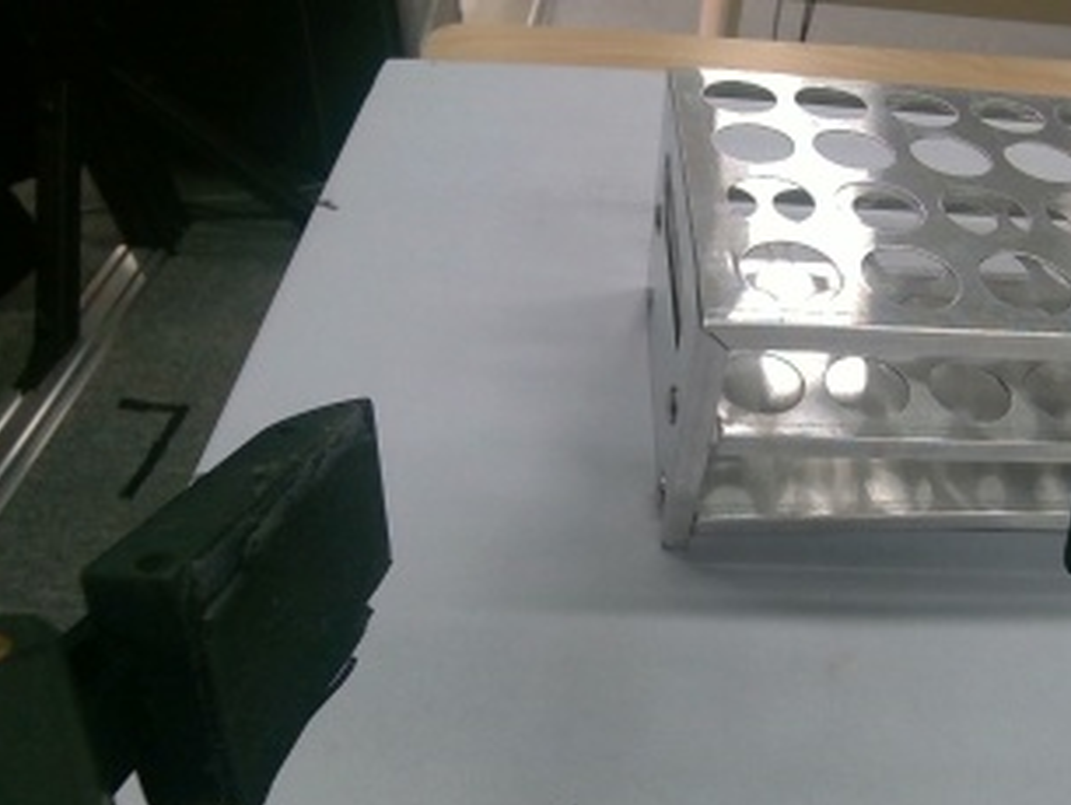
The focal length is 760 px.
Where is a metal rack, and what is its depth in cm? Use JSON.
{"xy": [960, 260], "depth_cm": 14.9}
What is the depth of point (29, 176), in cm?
112.3
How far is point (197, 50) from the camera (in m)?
1.20
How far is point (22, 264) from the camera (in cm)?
109.6
